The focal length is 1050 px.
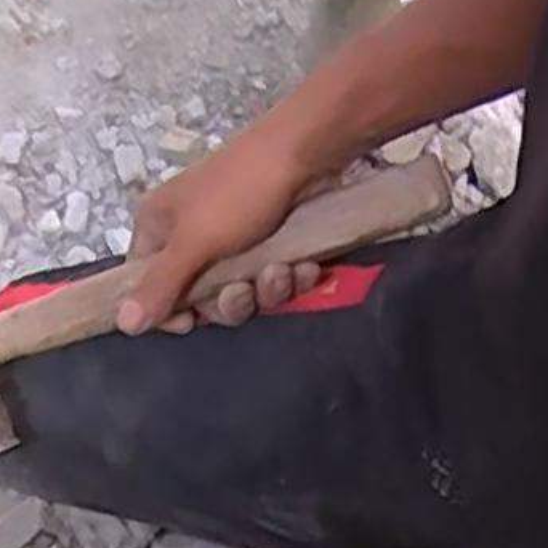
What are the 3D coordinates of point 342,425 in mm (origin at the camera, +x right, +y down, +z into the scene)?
(34, 76, 528)

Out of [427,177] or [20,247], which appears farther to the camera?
[20,247]

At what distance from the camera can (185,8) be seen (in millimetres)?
937

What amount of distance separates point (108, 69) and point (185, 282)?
43.9 cm

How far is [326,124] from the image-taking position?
0.512 meters

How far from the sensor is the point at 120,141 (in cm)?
88.3

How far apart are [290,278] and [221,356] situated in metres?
0.058

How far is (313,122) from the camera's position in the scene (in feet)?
1.688

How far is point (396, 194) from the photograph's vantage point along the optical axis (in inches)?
20.72

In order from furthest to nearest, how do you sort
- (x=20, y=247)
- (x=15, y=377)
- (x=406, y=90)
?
(x=20, y=247), (x=15, y=377), (x=406, y=90)

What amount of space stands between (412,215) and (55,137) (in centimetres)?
43.9

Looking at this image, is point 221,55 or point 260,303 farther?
point 221,55

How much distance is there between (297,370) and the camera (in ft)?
1.770

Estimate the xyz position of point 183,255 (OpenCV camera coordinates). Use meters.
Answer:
(-0.045, -0.009, 0.520)

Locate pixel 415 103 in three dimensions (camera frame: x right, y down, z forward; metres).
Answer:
(0.070, -0.084, 0.518)

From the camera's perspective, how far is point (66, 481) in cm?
57.8

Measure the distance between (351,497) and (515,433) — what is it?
4.47 inches

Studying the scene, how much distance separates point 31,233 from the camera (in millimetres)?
841

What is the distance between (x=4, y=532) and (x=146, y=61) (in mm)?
414

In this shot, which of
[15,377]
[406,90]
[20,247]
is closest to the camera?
[406,90]

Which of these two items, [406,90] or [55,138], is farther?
[55,138]

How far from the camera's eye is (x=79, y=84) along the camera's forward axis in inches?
35.53

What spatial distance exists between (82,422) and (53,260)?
0.922 feet
